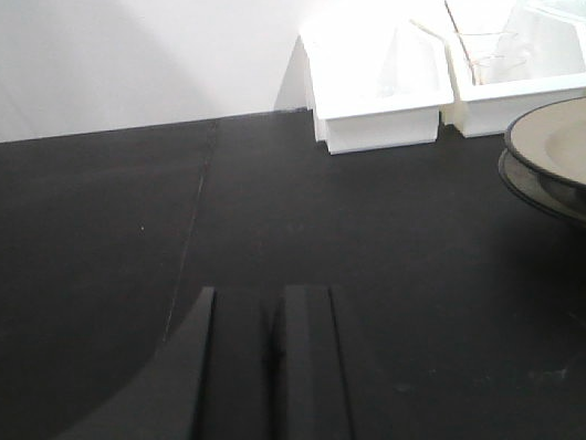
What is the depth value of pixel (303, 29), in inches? Roughly 31.0 in.
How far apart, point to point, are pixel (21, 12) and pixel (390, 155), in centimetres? Approximately 55.9 cm.
